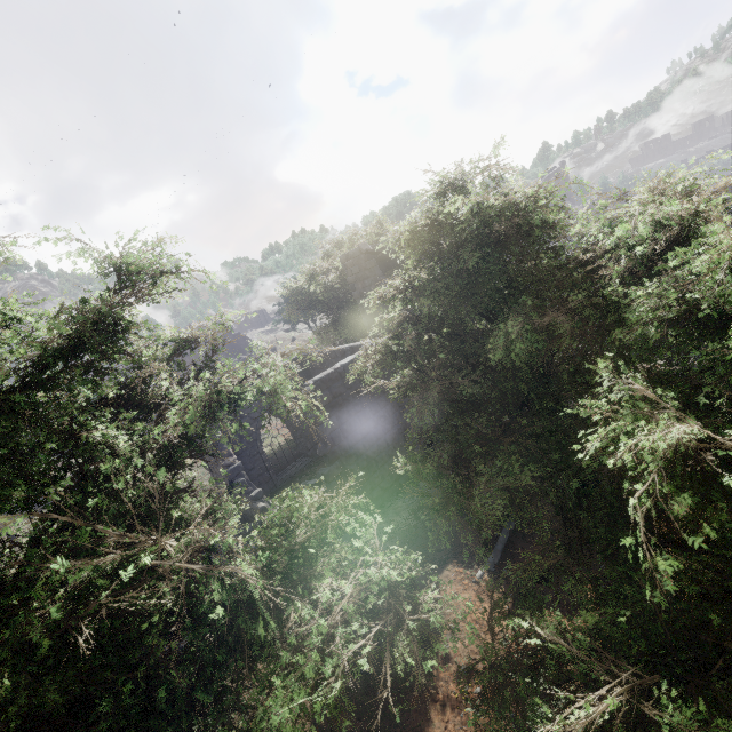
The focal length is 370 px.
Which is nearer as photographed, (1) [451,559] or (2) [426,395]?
(2) [426,395]

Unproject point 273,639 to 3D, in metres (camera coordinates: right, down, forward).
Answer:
(-0.85, 2.54, 3.39)

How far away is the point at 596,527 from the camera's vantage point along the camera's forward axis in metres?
4.12

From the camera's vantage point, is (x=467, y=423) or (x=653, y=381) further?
(x=467, y=423)

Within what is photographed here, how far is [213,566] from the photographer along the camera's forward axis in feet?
9.16

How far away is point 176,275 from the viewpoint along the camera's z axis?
4418 millimetres

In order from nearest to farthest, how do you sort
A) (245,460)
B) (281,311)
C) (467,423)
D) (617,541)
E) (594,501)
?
(617,541) < (594,501) < (467,423) < (245,460) < (281,311)

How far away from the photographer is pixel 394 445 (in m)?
12.7

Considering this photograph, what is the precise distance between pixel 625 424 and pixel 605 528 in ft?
8.43

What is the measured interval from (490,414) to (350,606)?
4.67m

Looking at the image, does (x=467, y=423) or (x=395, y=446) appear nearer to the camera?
(x=467, y=423)

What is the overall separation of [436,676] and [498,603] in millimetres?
3800

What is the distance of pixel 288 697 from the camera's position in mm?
2445

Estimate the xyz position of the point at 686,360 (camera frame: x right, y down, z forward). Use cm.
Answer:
(323, -5, 369)

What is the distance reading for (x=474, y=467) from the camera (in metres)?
5.50

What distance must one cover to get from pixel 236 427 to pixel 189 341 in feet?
10.1

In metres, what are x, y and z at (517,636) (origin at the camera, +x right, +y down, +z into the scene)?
(1.70, 3.04, 4.12)

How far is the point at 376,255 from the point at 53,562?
17873mm

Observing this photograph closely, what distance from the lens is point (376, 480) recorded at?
12031 millimetres

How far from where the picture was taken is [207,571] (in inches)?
108

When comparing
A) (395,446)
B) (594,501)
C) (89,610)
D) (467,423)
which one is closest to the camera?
(89,610)

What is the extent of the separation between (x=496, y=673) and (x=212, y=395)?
4.60 metres

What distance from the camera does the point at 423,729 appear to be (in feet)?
21.3
